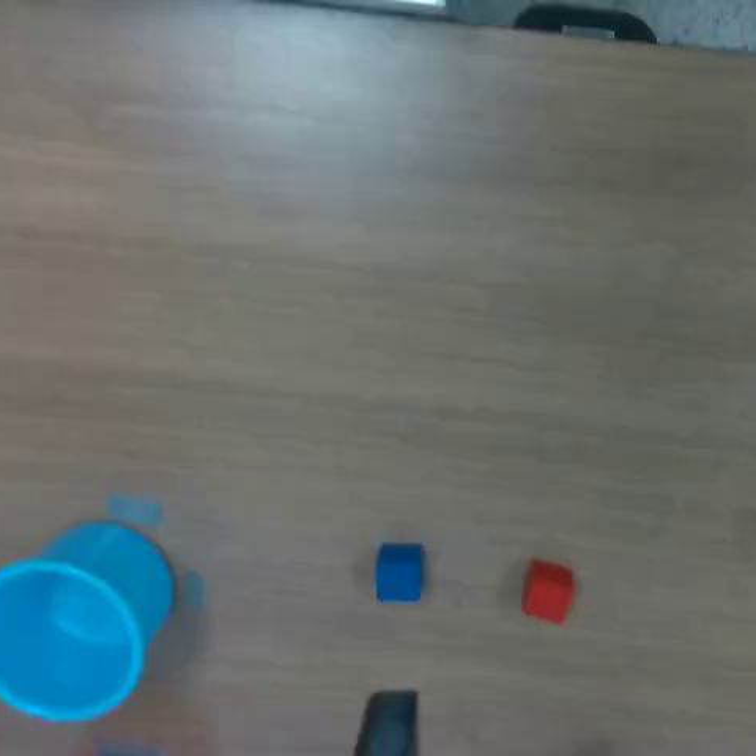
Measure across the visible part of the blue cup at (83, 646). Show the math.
Actual size ~ 11.1 cm
Opposite edges: (83, 523), (83, 718)
Apparent size = 718 - 523 = 195 px
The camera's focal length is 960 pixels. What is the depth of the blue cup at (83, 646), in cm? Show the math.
Depth = focal length * actual size / apparent size = 960 * 11.1 / 195 = 54.6 cm
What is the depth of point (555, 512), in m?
0.583
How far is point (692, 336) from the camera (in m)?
0.550
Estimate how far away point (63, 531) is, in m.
0.594
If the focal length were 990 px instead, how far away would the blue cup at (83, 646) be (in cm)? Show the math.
Depth = focal length * actual size / apparent size = 990 * 11.1 / 195 = 56.4 cm
